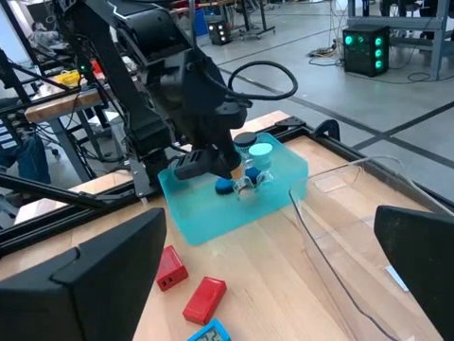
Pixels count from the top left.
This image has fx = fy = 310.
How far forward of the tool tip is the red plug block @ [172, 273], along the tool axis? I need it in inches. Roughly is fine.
Close to 11 inches.

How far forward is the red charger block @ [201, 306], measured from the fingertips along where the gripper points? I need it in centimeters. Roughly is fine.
That'd be 22 centimeters.

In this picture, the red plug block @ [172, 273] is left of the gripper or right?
Left, that's it.

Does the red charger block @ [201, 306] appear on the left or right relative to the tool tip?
Going by the photo, left.

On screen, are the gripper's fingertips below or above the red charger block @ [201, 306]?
The gripper's fingertips appear above the red charger block @ [201, 306] in the photo.

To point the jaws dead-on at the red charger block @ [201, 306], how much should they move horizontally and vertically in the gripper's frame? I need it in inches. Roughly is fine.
Go 3 inches to the left and 10 inches down.

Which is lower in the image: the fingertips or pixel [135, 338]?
Pixel [135, 338] is lower in the image.

